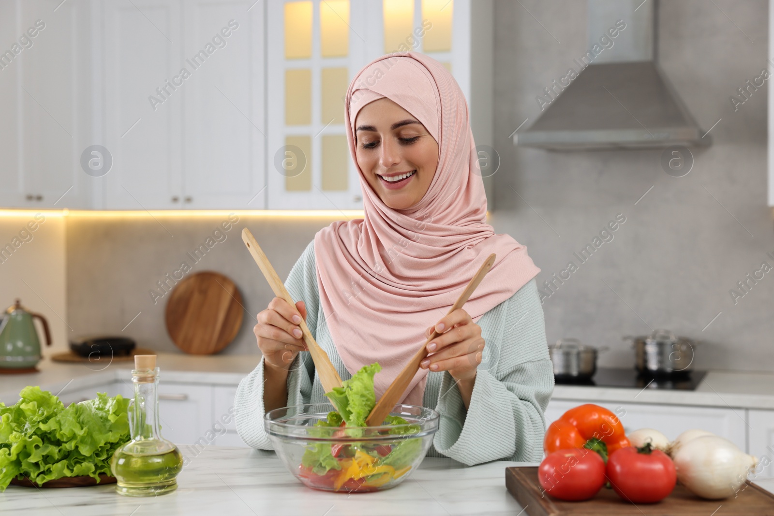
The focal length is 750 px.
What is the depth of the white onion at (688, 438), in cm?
93.9
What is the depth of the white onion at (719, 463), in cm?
88.4
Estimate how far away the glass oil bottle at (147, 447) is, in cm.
95.8
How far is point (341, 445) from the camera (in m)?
0.96
